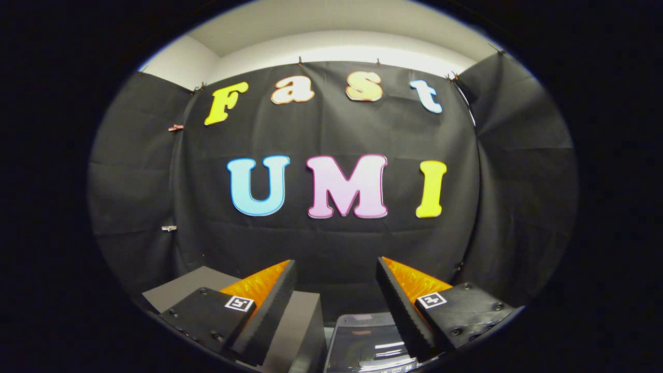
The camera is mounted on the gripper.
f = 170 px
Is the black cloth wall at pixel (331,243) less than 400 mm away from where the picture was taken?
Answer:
no
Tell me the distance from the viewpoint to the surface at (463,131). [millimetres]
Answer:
731 mm
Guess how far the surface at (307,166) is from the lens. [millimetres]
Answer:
730 mm
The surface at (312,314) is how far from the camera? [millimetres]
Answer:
256 mm
